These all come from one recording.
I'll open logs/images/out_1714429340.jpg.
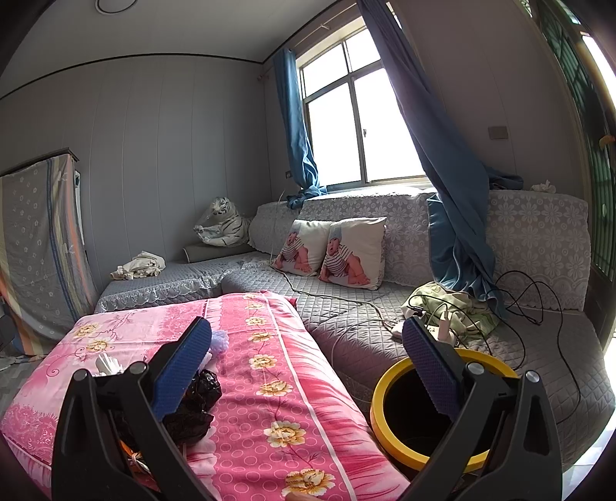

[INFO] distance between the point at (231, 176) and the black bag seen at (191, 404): 2.61 m
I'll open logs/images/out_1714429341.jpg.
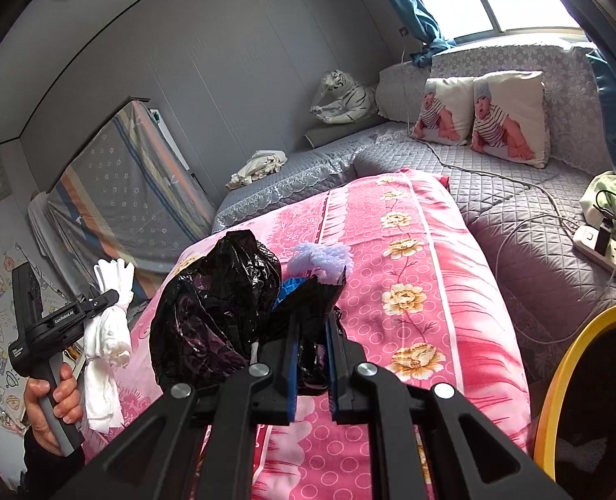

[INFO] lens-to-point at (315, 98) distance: 1.85 m
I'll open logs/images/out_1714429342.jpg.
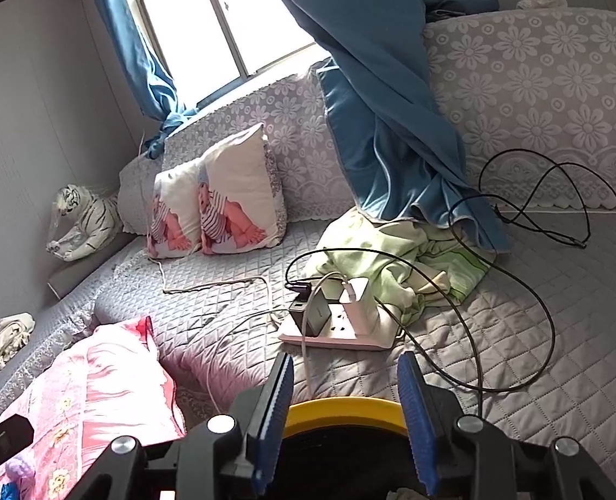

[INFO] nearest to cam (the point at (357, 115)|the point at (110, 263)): The point at (357, 115)
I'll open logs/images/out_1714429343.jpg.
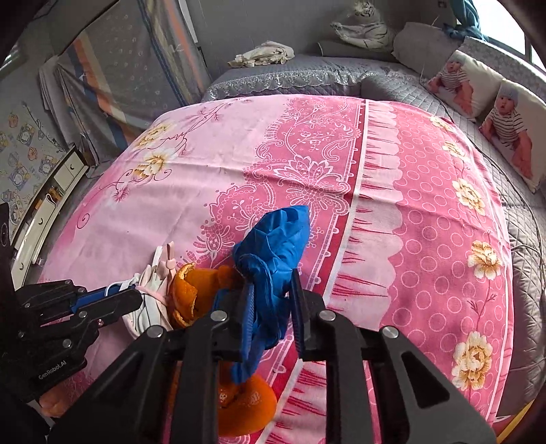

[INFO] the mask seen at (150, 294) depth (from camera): 0.13 m
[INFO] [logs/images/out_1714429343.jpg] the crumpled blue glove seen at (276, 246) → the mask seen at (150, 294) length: 0.10 m
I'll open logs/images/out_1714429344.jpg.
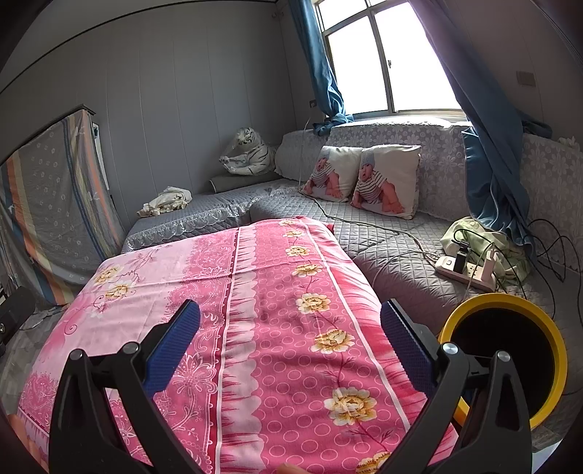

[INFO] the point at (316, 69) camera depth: 1.59 m
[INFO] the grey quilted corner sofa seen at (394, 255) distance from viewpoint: 0.64 m
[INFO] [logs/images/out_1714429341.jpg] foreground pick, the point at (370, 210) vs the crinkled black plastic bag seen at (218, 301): The crinkled black plastic bag seen at (218, 301)
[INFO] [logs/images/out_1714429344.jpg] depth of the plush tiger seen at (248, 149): 2.13 m
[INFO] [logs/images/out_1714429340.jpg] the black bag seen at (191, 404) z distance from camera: 0.24 m
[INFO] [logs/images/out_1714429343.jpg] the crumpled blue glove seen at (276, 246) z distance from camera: 0.12 m
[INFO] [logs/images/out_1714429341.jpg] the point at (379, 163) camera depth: 1.05 m
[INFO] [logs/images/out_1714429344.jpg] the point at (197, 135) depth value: 2.05 m
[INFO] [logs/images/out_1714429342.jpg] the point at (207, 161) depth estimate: 1.08 m
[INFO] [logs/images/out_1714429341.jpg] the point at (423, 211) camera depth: 0.39 m
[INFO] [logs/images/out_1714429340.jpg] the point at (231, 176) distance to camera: 2.52 m
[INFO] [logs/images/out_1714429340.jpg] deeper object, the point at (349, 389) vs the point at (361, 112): The point at (361, 112)
